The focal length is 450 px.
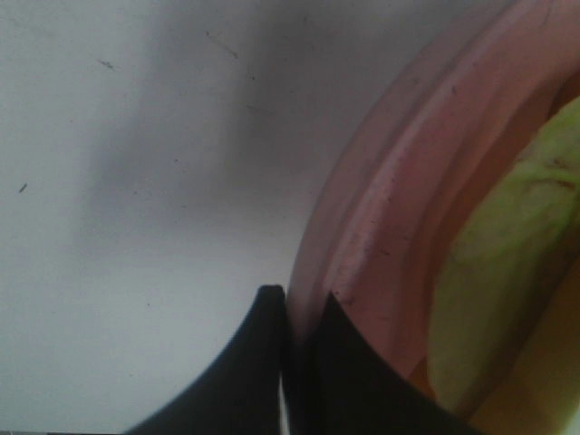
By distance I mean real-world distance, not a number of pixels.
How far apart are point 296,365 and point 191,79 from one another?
115mm

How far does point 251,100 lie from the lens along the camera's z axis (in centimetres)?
18.1

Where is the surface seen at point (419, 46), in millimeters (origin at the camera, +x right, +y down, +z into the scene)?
(56, -67, 198)

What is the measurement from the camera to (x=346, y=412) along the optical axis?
2.53 inches

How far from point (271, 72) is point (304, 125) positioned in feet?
0.086

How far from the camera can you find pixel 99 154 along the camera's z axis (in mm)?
169

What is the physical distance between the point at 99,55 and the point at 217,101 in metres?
0.044

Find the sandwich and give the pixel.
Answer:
(517, 264)

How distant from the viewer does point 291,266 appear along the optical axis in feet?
0.699

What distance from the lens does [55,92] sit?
0.158m

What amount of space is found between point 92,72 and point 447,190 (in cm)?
12.4

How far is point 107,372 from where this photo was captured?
0.659ft

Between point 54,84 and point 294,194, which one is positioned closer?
point 54,84

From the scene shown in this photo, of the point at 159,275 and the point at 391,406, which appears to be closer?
the point at 391,406

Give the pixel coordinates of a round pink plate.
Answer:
(398, 208)

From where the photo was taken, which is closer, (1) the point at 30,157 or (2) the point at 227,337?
(1) the point at 30,157

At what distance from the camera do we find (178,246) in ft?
0.628

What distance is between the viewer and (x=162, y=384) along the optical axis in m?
0.212

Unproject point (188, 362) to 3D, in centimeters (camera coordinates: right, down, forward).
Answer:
(-4.7, 7.6, 21.3)
